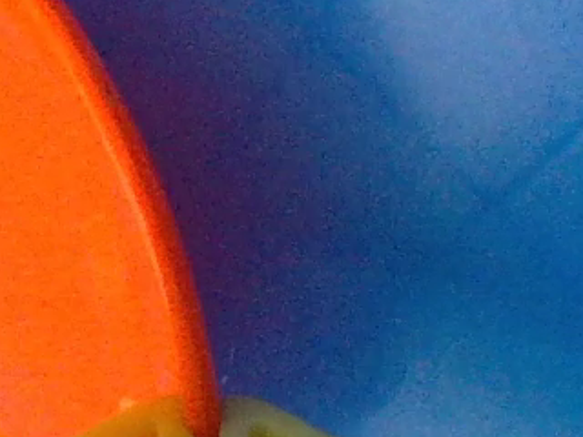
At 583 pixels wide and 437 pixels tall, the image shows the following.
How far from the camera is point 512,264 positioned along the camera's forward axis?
102mm

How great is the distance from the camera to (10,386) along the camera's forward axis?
15.3cm

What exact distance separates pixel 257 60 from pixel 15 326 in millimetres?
79

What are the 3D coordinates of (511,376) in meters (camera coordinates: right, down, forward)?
(0.030, 0.022, 0.106)

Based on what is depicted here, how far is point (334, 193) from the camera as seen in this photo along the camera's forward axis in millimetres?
113

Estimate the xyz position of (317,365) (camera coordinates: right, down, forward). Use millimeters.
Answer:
(4, 24, 123)

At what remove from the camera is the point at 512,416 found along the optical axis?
0.354ft

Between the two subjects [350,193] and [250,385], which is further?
[250,385]

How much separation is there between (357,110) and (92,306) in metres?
0.062

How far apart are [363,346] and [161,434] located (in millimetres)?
46

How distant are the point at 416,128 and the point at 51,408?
0.311 ft

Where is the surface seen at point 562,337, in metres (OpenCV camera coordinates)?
(0.036, 0.016, 0.101)

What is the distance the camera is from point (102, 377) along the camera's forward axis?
0.133m

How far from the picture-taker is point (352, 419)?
0.402 ft

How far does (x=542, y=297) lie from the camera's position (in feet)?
0.331

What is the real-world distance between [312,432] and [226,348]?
0.172 feet

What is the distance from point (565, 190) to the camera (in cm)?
9.6

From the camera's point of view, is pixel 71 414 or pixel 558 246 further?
pixel 71 414

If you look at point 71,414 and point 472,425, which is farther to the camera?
point 71,414

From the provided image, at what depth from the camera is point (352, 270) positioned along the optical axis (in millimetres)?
115

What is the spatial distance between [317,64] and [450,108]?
0.069 feet
